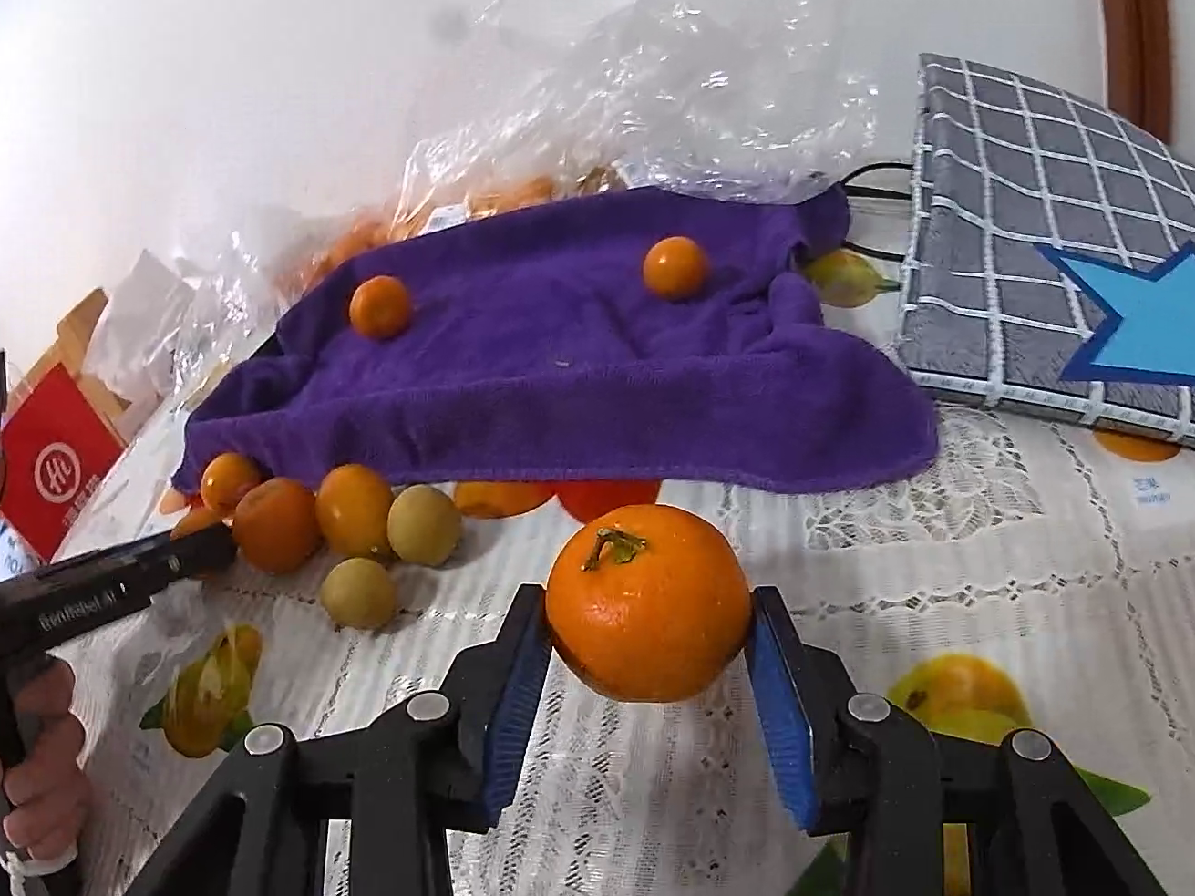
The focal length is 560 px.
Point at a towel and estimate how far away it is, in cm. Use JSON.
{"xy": [547, 385], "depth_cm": 18.4}
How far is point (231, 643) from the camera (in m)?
0.174
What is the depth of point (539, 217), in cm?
34.6
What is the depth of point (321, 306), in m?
0.348
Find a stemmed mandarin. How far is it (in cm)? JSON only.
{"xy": [649, 603], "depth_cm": 9.8}
